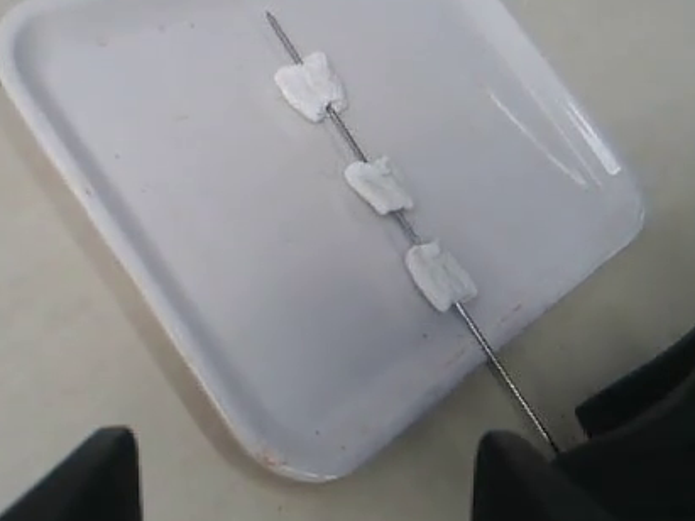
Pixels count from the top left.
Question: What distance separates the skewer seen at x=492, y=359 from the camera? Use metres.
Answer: Around 0.325 m.

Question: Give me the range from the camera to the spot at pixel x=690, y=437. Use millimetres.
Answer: Around 237 mm.

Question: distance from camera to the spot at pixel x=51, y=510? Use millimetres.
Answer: Around 89 mm.

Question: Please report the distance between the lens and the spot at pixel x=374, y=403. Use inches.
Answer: Around 11.4 in.

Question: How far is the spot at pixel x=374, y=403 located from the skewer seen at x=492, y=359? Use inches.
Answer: Around 2.3 in.

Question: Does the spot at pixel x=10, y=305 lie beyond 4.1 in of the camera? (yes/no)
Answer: Yes.

